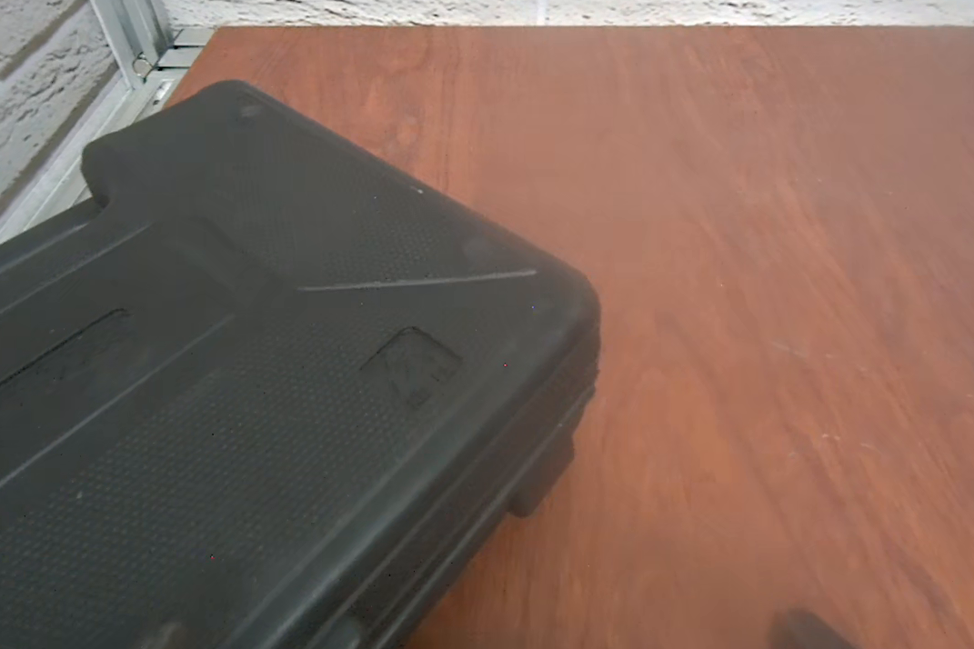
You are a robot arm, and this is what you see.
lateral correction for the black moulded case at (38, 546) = left
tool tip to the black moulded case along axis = 2.9 cm
